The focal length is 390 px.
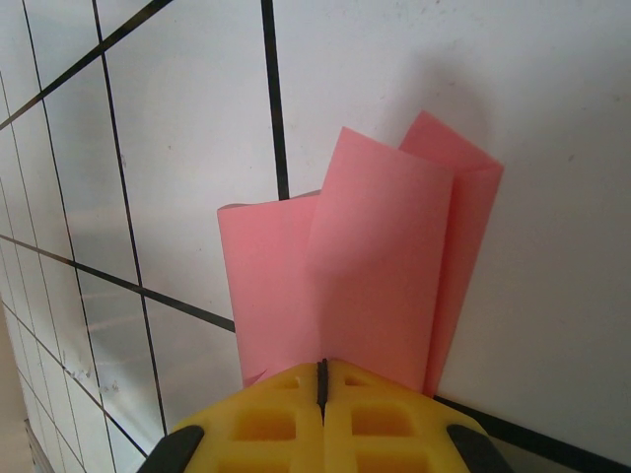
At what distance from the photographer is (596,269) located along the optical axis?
0.175 ft

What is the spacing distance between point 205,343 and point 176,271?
0.092ft

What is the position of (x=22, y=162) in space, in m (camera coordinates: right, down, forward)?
(-0.219, -0.059, 0.289)

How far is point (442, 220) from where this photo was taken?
0.218 ft

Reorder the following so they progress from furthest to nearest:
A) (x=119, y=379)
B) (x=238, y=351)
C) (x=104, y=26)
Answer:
(x=119, y=379) > (x=104, y=26) > (x=238, y=351)

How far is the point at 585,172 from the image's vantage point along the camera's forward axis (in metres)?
0.05

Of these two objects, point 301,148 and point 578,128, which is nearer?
point 578,128

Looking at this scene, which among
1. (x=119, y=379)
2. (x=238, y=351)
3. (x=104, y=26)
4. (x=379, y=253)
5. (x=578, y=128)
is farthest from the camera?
(x=119, y=379)

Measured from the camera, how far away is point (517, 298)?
6.1 cm

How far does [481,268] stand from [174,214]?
10.6cm

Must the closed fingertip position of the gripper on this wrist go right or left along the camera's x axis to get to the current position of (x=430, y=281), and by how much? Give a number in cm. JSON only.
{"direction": "right", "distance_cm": 1.9}

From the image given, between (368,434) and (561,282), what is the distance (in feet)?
0.14

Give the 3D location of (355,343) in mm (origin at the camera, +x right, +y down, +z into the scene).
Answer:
(9, 22, 85)

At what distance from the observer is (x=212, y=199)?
0.383 feet

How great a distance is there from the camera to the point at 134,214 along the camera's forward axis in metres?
0.16

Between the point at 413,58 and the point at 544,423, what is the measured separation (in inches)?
2.50

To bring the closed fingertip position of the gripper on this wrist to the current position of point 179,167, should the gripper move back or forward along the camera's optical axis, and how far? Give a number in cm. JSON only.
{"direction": "forward", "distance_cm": 3.4}

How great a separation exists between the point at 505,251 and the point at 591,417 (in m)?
0.03

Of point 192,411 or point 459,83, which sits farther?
point 192,411

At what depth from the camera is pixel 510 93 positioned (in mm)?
57

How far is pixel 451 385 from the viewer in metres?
0.07

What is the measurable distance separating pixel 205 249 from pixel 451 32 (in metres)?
0.09

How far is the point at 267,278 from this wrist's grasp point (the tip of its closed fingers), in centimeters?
3.0

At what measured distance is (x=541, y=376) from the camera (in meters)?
0.06

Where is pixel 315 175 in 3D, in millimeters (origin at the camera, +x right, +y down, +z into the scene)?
(0, -14, 86)

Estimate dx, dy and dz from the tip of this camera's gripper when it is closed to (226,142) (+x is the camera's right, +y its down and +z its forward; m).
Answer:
(-0.026, -0.061, 0.014)
